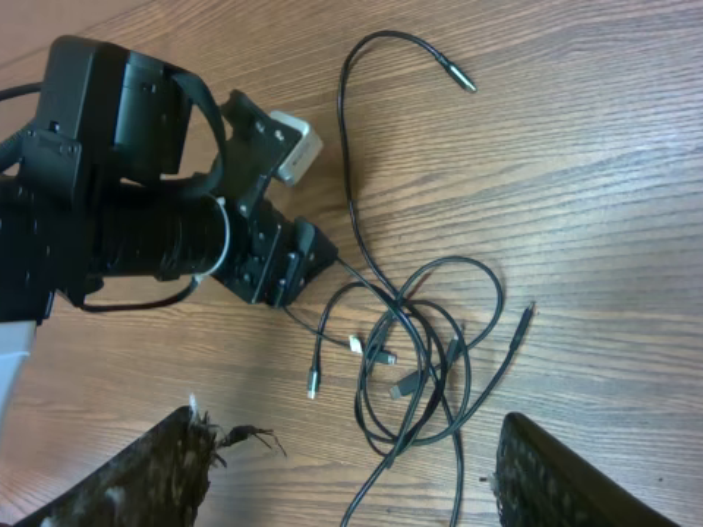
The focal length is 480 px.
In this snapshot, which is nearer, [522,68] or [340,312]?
[522,68]

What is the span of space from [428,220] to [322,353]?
0.176 metres

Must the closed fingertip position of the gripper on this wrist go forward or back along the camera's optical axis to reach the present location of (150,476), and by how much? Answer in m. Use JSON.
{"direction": "back", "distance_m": 0.020}

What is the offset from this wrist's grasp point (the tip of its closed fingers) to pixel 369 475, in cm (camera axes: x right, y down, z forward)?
(1.7, 17.4, 37.3)

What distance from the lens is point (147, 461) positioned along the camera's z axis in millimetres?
73

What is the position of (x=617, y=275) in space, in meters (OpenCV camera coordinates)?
(0.201, 0.009, 0.354)

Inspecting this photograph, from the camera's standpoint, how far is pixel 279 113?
0.342 metres

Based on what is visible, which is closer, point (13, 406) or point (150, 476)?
point (150, 476)

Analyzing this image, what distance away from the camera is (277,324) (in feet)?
1.693

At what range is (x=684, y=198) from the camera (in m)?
0.330

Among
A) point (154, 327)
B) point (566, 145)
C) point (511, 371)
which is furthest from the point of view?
point (154, 327)

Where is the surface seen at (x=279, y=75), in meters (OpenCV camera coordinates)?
(-0.076, -0.199, 0.501)

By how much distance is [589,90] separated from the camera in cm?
35.7

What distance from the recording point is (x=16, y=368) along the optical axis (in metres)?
0.228

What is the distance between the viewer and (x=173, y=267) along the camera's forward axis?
295 millimetres

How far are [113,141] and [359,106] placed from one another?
10.39 inches

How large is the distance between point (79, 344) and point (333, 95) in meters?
0.528

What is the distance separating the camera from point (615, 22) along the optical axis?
1.136 feet

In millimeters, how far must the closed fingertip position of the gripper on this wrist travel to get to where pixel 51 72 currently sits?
241

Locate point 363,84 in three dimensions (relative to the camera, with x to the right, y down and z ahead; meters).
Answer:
(0.012, -0.171, 0.451)

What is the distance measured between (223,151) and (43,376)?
65.2 cm

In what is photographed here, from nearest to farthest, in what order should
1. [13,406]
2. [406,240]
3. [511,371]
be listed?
[511,371] → [406,240] → [13,406]

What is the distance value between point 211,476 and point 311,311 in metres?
0.259

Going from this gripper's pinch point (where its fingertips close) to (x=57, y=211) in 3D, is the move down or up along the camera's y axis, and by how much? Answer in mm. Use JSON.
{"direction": "up", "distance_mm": 58}

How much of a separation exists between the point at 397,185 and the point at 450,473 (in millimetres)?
267

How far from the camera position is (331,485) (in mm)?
491

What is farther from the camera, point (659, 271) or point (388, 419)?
point (388, 419)
